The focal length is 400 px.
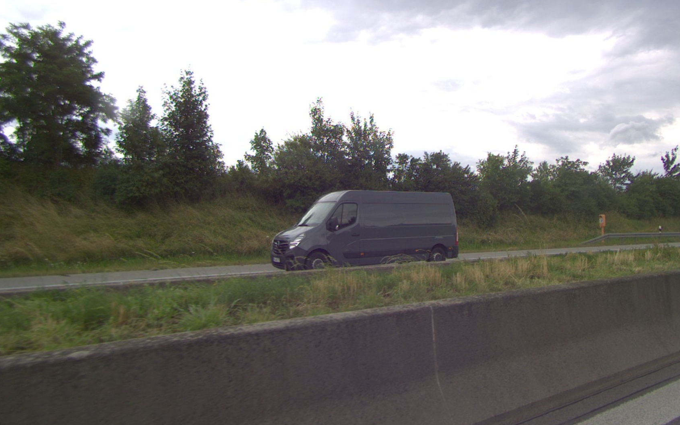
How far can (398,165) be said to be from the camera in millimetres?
28146

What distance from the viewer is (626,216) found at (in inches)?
1577

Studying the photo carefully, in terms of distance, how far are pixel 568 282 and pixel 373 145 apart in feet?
82.7

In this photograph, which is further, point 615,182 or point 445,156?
point 615,182

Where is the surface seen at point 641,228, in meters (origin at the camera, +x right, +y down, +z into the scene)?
(29.22, 1.43, 37.81)

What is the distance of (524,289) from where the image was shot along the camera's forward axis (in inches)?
131

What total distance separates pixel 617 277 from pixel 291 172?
772 inches

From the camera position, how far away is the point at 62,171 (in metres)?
19.3

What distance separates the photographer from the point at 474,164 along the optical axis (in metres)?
32.2

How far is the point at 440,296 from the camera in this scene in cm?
312

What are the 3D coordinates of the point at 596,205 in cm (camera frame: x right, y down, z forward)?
(2467, -67, 3763)

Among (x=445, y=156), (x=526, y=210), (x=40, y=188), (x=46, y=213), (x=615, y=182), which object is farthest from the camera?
(x=615, y=182)

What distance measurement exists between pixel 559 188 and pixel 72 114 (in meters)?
39.3

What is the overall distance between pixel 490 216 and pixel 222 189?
1530 centimetres

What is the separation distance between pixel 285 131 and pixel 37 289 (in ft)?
58.3

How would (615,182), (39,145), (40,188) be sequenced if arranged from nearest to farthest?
(40,188) → (39,145) → (615,182)

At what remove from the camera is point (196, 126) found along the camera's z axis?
20268 millimetres

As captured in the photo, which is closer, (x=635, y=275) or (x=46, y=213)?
(x=635, y=275)

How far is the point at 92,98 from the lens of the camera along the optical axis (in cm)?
2111

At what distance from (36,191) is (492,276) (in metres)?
20.9

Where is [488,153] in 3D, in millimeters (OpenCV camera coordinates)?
(12200, -4656, 32205)

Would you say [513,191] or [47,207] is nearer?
[47,207]

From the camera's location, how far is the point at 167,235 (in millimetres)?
17931
